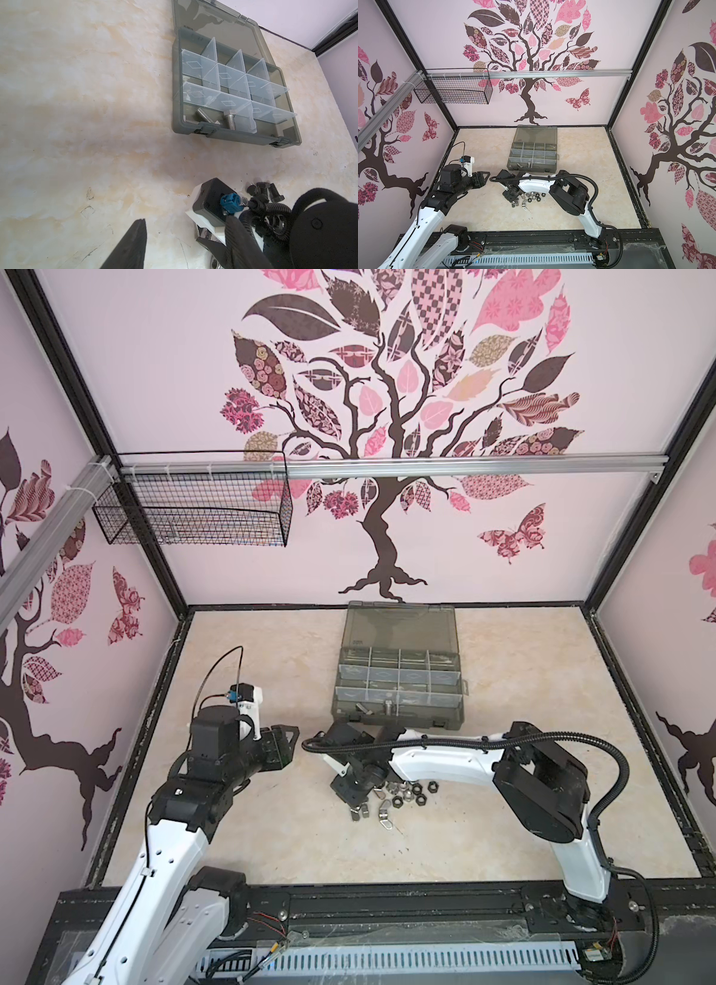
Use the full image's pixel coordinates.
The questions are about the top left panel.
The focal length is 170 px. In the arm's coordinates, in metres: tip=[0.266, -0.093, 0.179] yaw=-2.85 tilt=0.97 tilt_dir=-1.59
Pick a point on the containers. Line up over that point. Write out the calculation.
Containers: at (224, 75)
Where the gripper would land: (131, 222)
Error right in the picture ≈ 0.156 m
Error up in the picture ≈ 0.258 m
Picture right, in the arm's axes = (cos(yaw), sin(yaw)) = (cos(-2.85), sin(-2.85)) = (-0.958, -0.287)
Picture up, in the arm's axes = (-sin(yaw), cos(yaw)) = (0.287, -0.958)
Move = error right × picture right + error up × picture up = 0.156 × (-0.958, -0.287) + 0.258 × (0.287, -0.958) = (-0.075, -0.292) m
Goal = tip + move = (0.266, -0.093) + (-0.075, -0.292) = (0.191, -0.385) m
Distance to move = √((-0.075)² + (-0.292)²) = 0.301 m
Lined up before the move (within 0.02 m)? 0.301 ≥ 0.02, so no
